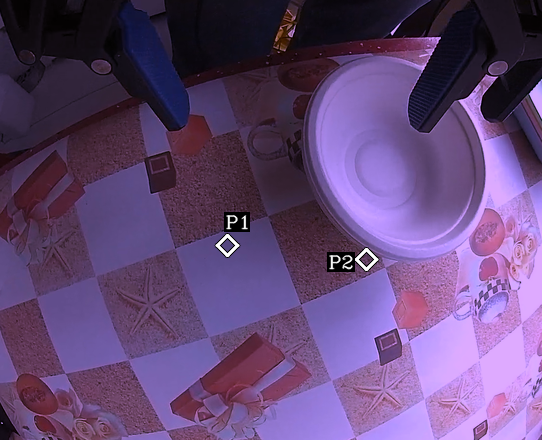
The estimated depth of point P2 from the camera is 19.8 cm.
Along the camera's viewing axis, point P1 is 19.2 cm out.
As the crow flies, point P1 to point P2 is 9.7 cm.
